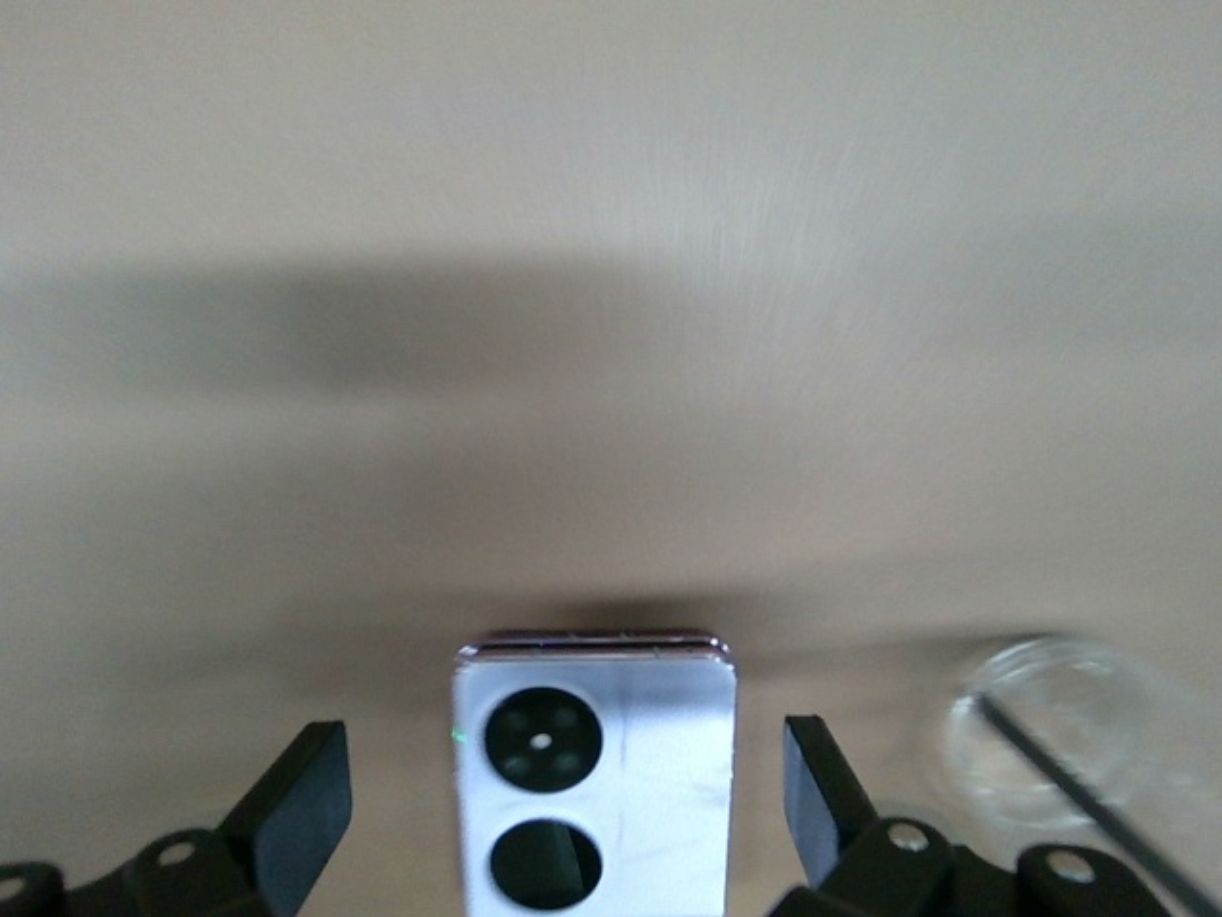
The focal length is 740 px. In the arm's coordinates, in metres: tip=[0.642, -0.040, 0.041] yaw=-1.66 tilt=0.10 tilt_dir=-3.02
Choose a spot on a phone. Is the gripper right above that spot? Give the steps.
Phone: pixel (596, 734)
Going straight down, the gripper lands at: (571, 645)
Gap right in the image ~ 0.006 m
Gap up in the image ~ -0.026 m
Image right, in the arm's axes = (cos(yaw), sin(yaw)) = (cos(-1.66), sin(-1.66)) = (-0.089, -0.996)
Image up, in the arm's axes = (-sin(yaw), cos(yaw)) = (0.996, -0.089)
Move = gap right * image right + gap up * image up = 0.006 * (-0.089, -0.996) + (-0.026) * (0.996, -0.089) = (-0.026, -0.004) m
Target = tip + move = (0.642, -0.040) + (-0.026, -0.004) = (0.616, -0.044) m
Distance to move = sqrt((-0.026)**2 + (-0.004)**2) = 0.026 m
Lined up (within 0.02 m)? 0.026 >= 0.02, so no
